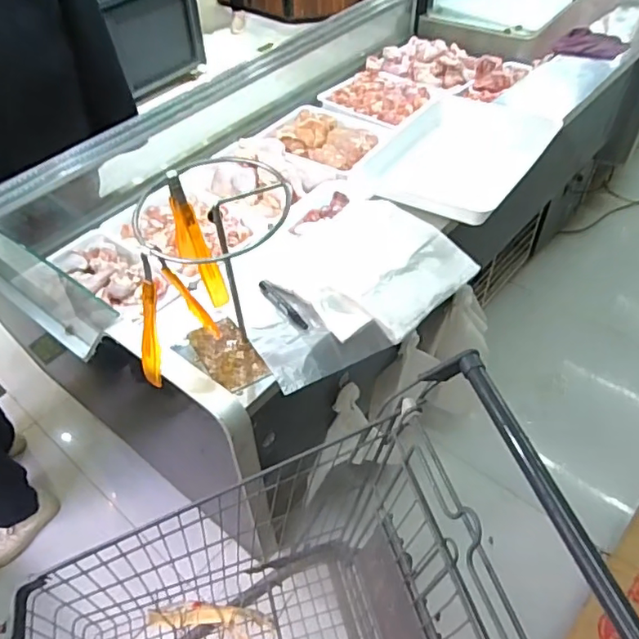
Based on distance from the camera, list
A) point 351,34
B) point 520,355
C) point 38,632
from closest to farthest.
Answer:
1. point 38,632
2. point 520,355
3. point 351,34

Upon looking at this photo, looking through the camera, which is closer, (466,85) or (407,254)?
(407,254)

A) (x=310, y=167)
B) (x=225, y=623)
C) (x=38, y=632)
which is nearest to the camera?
(x=38, y=632)

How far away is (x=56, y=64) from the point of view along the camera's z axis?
1.34 m

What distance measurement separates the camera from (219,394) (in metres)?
0.77

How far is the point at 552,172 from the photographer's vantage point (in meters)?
1.81

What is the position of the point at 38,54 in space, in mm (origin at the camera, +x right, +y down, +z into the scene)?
(-652, -610, 1305)

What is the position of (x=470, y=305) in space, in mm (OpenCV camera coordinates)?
(385, -32, 1433)

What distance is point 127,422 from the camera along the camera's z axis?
68.93 inches

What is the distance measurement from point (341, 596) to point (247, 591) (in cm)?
18.5

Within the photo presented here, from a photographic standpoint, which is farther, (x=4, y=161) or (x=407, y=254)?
(x=4, y=161)

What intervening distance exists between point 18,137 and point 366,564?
4.135ft

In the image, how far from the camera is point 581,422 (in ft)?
6.08

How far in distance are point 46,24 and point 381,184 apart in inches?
33.57

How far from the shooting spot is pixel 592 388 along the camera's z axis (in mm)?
1863

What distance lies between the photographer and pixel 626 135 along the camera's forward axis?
211.7cm

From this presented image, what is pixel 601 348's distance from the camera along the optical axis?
1.90m

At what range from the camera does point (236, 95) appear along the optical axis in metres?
1.94

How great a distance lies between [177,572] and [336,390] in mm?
449

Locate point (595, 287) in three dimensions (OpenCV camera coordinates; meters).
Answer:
(1.156, -0.127, 2.377)

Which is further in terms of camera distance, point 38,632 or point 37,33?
point 37,33

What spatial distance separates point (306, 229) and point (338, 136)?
831mm

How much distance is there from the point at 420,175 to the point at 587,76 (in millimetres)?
839
